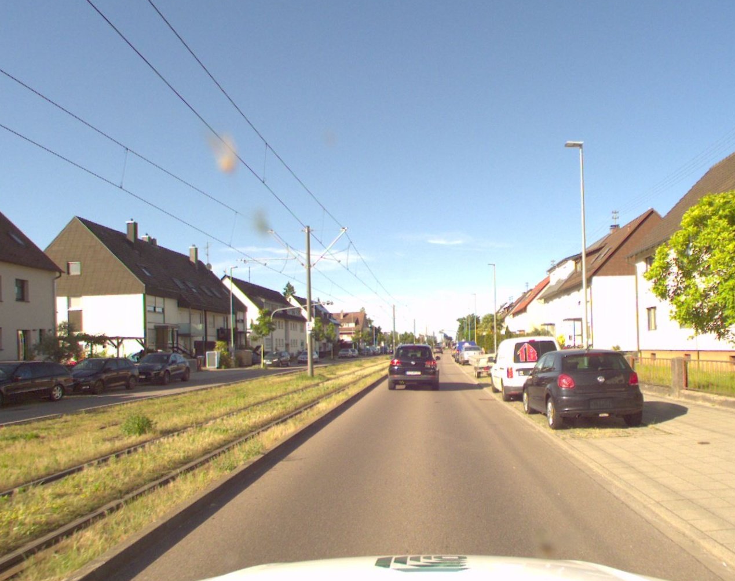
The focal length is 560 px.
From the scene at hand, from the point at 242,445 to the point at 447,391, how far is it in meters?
12.0

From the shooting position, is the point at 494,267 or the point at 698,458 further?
the point at 494,267

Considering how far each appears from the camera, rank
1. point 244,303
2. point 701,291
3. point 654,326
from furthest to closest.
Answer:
point 244,303 → point 654,326 → point 701,291

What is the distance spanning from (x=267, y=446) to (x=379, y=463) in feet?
6.46

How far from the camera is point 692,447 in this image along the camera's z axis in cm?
736

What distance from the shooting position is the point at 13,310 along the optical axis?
32.8 m

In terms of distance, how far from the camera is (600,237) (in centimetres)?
5147

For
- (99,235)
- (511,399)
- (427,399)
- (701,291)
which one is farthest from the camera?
(99,235)

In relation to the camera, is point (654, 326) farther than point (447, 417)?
Yes

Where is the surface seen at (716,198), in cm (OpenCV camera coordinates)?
(855, -219, 1328)

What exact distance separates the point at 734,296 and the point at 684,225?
1.86 meters

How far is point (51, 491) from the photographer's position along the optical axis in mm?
6377

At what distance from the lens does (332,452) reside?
8267 mm

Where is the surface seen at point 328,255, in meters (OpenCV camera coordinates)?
(-1.92, -1.68, 29.91)

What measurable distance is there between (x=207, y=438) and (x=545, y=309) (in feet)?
172

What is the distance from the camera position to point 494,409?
1388cm

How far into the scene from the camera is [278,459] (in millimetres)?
7895

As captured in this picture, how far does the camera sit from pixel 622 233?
42.6 m

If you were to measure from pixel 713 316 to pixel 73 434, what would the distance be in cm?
1459

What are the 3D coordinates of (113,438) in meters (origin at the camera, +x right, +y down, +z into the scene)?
(-4.52, 2.65, 10.32)

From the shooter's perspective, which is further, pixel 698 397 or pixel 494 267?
pixel 494 267

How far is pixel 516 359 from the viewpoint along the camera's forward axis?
15.2 meters

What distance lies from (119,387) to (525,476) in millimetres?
22671
